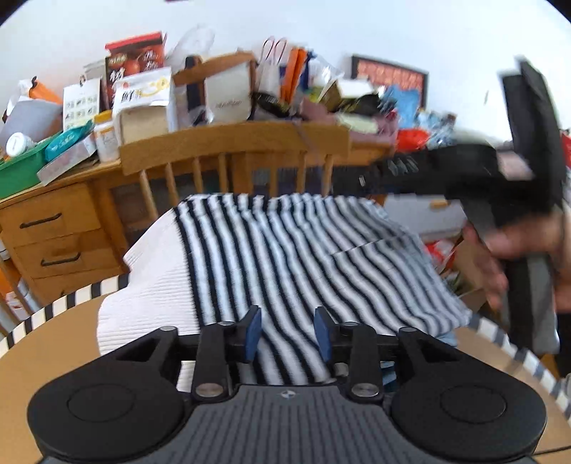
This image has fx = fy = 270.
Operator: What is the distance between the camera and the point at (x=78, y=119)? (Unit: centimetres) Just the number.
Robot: 48.1
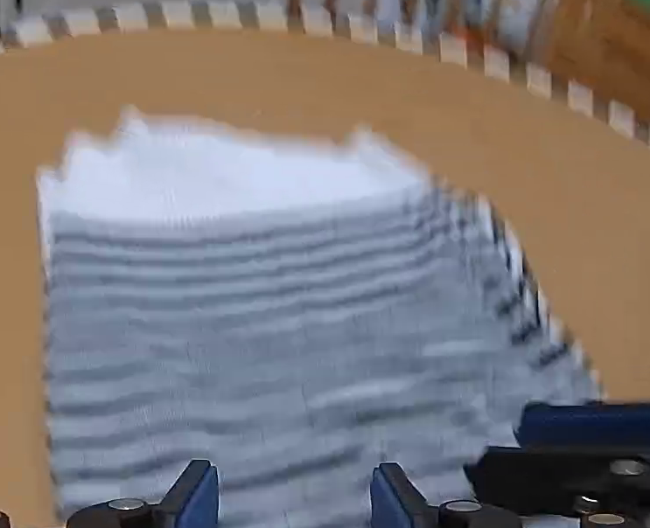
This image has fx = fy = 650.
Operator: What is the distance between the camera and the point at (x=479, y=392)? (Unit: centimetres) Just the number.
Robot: 23.3
